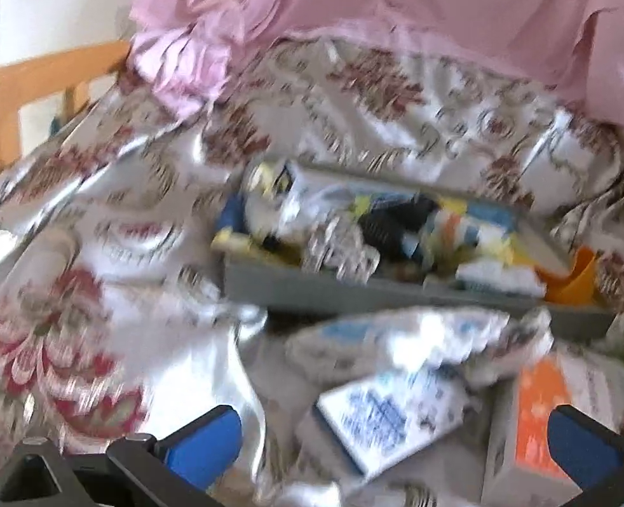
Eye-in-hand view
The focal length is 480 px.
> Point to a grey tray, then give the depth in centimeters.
(x=326, y=284), 34.2 centimetres
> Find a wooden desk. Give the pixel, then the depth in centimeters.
The camera can't see the wooden desk from here.
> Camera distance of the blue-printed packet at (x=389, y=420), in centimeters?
I'd estimate 25.9 centimetres.
